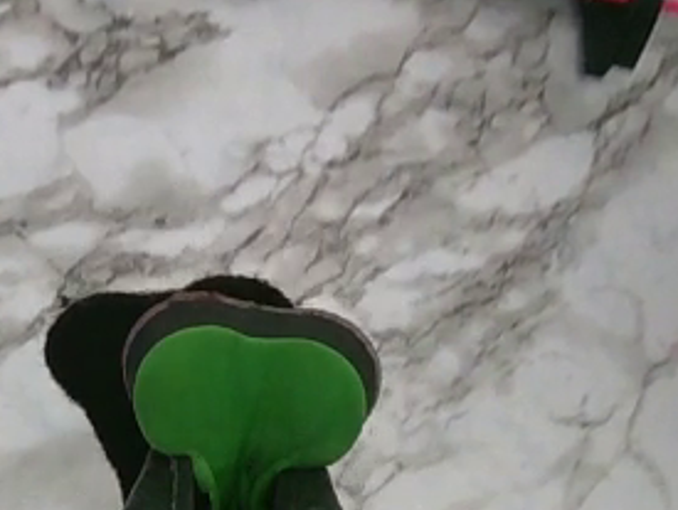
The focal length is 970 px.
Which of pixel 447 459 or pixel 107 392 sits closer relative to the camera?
pixel 107 392

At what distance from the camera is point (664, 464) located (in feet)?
1.298

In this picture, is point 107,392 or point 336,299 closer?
point 107,392

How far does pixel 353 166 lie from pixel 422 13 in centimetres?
7.4

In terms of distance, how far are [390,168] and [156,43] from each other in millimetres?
97

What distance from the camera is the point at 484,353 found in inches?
14.58

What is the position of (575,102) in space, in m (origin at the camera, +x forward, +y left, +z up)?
(0.419, -0.099, 0.063)

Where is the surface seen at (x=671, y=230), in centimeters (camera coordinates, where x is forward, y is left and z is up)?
(42.6, -14.3, 1.0)

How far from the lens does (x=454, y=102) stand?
1.284ft

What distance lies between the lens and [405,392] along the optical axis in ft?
1.155

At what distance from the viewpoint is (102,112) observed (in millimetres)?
327

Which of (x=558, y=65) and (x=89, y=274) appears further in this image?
(x=558, y=65)

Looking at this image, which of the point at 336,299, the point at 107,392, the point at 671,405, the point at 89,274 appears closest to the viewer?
the point at 107,392

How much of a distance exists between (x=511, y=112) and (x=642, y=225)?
0.076 metres

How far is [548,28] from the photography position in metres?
0.422

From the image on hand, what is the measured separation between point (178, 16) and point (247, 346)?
9.75 inches

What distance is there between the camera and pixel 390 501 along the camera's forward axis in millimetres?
339

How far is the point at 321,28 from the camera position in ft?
1.223

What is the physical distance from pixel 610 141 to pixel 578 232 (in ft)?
0.152

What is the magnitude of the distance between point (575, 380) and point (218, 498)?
0.282 metres

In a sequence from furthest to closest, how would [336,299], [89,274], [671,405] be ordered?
[671,405], [336,299], [89,274]

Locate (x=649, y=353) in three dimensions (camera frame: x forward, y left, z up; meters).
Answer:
(0.406, -0.129, -0.041)

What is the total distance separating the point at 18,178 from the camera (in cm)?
30.9
